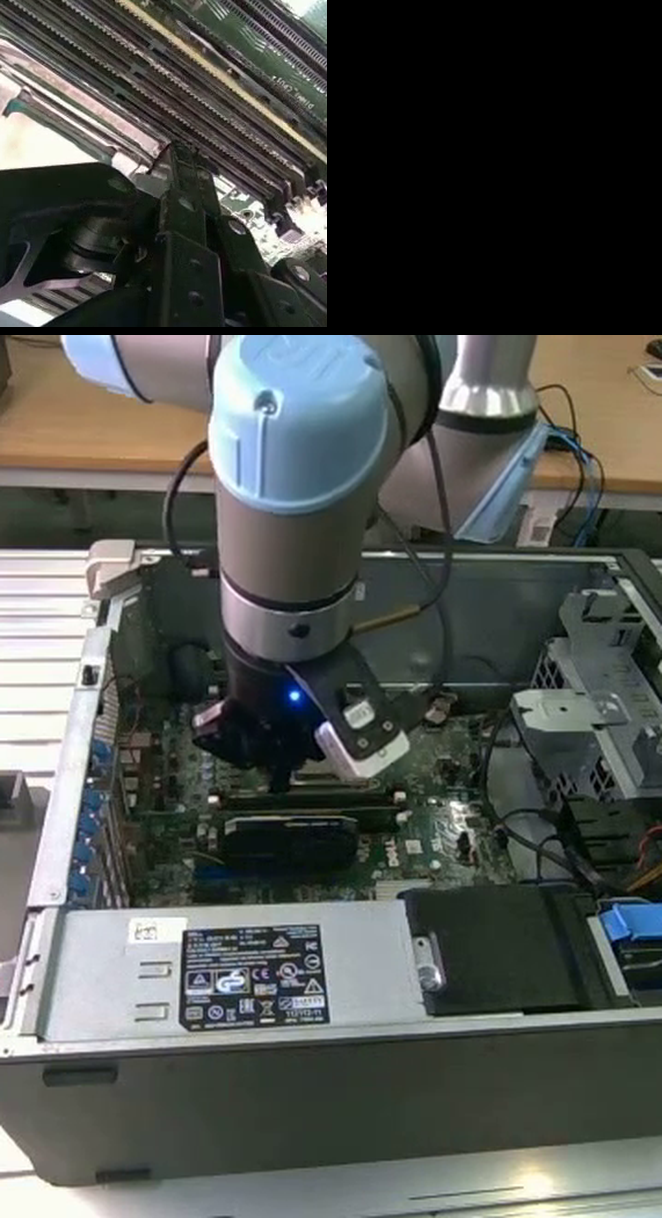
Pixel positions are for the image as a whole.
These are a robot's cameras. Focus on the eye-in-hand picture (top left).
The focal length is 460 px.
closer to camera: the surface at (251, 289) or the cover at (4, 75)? The surface at (251, 289)
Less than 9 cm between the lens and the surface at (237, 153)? No
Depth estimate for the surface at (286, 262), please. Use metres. 0.116 m
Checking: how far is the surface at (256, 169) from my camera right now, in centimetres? 17.3 cm
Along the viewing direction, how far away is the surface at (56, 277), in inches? 4.0 in
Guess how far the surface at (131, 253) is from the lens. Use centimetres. 11.0 cm
